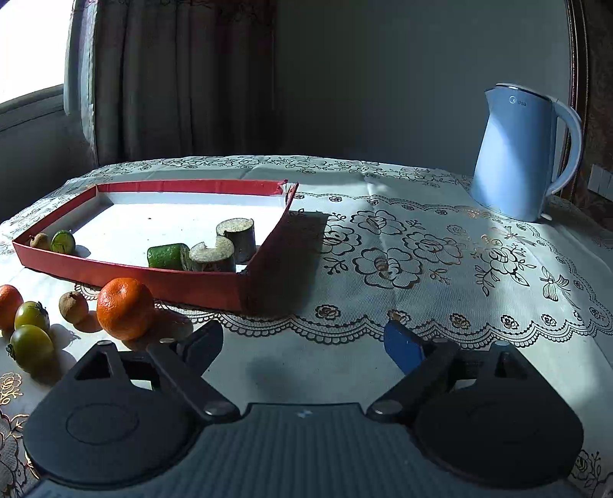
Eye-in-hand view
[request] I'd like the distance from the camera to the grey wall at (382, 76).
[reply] About 40.6 inches
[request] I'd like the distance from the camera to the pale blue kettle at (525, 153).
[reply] About 13.6 inches
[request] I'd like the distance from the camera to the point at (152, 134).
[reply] About 29.3 inches
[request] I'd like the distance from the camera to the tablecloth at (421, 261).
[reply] About 10.4 inches
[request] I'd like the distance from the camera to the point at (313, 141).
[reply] About 49.2 inches
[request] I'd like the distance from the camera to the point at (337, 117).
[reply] About 46.1 inches
